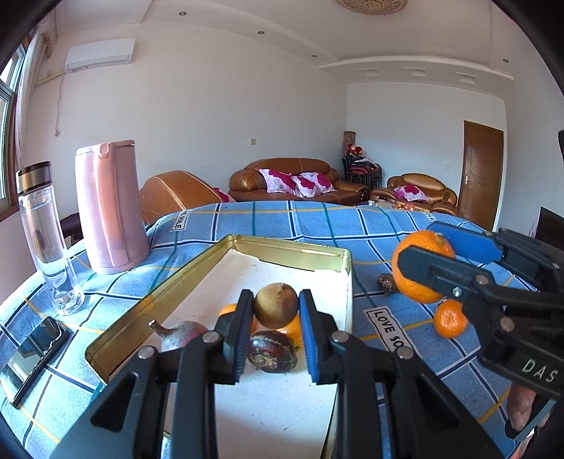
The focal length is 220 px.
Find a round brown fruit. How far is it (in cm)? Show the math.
Position in the image: (276, 305)
Opposite edges: (275, 283), (275, 328)
Apparent span = 328 - 283 = 45 px
Physical span ≈ 2.4 cm
Depth = focal length * physical span / apparent span = 220 * 2.4 / 45 = 11.7 cm
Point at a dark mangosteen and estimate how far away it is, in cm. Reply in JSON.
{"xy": [272, 352], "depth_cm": 15.2}
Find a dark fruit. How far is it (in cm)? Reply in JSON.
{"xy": [387, 282], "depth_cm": 26.6}
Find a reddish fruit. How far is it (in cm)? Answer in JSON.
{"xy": [183, 334], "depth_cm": 14.7}
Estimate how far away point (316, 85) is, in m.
3.17
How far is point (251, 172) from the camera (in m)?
2.57
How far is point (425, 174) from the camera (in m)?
3.18
